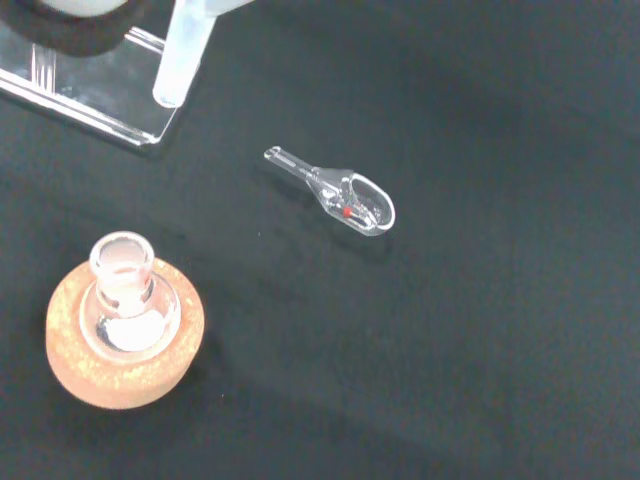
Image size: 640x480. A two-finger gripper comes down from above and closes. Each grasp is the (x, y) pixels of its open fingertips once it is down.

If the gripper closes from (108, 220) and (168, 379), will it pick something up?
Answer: Yes

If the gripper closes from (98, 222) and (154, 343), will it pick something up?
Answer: Yes

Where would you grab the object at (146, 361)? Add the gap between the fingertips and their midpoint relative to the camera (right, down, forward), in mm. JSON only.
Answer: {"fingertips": [[77, 227], [200, 360]], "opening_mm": 90, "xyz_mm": [-90, 25, 299]}

